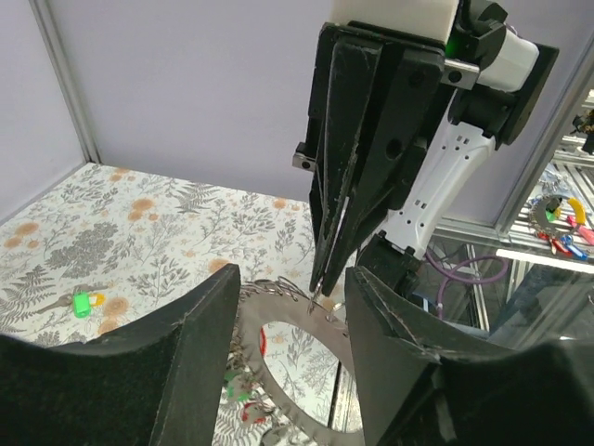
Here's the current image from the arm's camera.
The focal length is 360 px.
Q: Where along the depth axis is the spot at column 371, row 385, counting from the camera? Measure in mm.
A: 98 millimeters
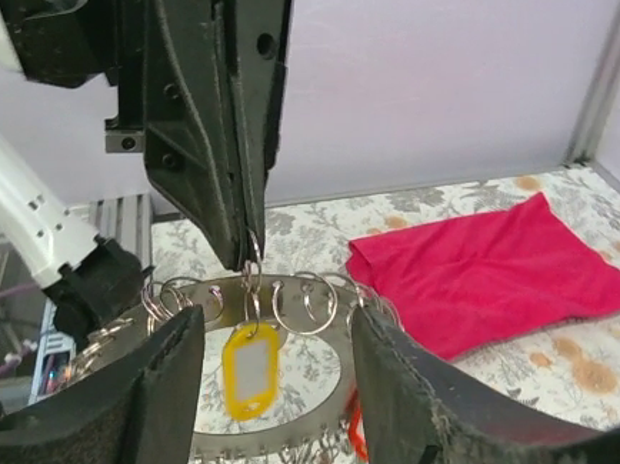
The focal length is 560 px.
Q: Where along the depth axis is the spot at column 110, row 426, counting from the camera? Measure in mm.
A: 71 millimeters
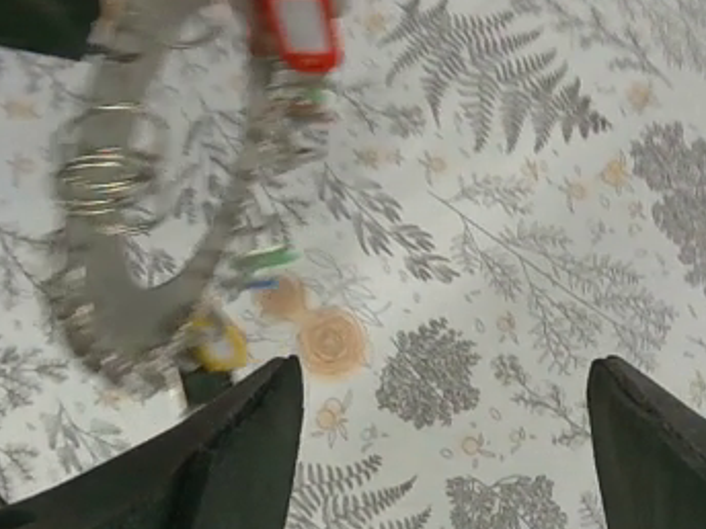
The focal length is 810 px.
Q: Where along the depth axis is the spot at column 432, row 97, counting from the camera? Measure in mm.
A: 506 millimeters
